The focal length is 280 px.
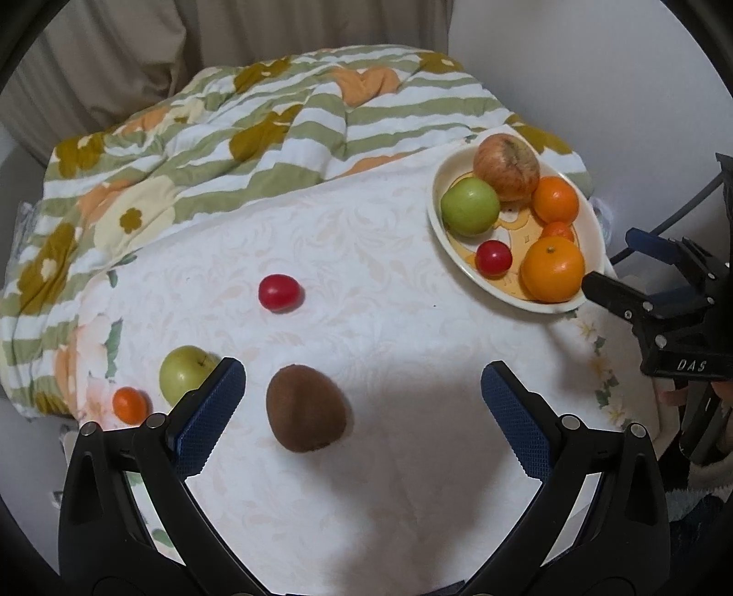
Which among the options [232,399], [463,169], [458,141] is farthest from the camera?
[458,141]

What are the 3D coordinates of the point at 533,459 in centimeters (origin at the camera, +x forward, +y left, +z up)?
(6.1, -5.0, -5.3)

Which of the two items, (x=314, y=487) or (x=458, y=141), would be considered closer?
(x=314, y=487)

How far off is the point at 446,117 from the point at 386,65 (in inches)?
12.59

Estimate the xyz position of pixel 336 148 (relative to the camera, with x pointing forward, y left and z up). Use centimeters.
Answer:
(55.6, 6.1, 28.4)

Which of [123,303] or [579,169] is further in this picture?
[579,169]

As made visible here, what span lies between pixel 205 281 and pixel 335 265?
131mm

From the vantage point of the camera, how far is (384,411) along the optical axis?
196mm

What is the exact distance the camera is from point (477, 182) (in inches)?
8.38

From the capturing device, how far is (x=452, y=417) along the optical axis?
7.54 inches

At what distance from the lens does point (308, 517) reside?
0.158 m

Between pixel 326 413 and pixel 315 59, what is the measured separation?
1.098m

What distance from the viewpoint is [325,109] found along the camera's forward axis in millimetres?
575

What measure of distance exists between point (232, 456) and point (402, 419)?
0.467 ft

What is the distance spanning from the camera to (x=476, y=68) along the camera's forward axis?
0.847 meters

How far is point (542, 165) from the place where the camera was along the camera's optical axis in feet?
0.855

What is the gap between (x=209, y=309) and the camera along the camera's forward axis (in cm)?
23.3

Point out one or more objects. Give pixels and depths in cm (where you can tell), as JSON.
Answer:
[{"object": "small green apple", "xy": [186, 372], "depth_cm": 16.4}, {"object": "red plum", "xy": [280, 294], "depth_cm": 21.7}, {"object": "white patterned tablecloth", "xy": [367, 482], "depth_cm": 17.2}, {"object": "brown kiwi", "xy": [306, 414], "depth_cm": 16.2}, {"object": "small mandarin", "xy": [131, 405]}, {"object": "cream plate", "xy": [438, 220], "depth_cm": 22.5}]
